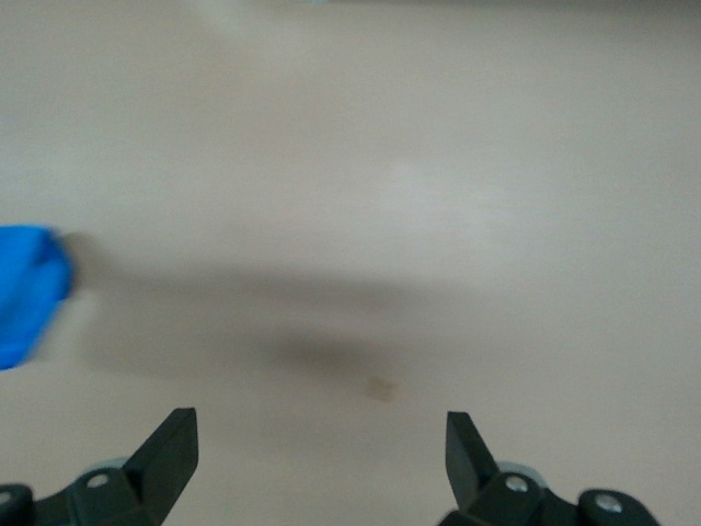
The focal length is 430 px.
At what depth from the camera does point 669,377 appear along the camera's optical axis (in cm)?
44.1

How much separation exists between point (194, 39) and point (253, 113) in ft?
0.359

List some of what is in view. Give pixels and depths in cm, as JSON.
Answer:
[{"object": "towel", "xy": [27, 289], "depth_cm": 46.4}]

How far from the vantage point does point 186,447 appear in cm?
14.2

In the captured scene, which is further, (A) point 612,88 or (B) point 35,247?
(B) point 35,247

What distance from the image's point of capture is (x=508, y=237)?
452 mm

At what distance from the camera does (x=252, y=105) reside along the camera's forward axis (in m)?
0.473

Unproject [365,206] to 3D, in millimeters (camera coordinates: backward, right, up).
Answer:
(-466, 13, 64)

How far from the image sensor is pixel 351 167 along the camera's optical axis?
0.465 meters

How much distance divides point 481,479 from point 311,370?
38.3 cm

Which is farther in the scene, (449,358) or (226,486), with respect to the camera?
(226,486)

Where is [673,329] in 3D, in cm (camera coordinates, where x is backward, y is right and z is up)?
(-43.8, 33.4, -6.7)

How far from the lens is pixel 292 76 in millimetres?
467

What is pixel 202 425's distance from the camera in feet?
1.633

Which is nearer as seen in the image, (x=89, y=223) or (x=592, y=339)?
(x=592, y=339)

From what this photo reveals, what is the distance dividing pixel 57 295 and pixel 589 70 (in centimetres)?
64.2

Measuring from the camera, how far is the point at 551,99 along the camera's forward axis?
44.1cm

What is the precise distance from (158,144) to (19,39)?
21.2 cm
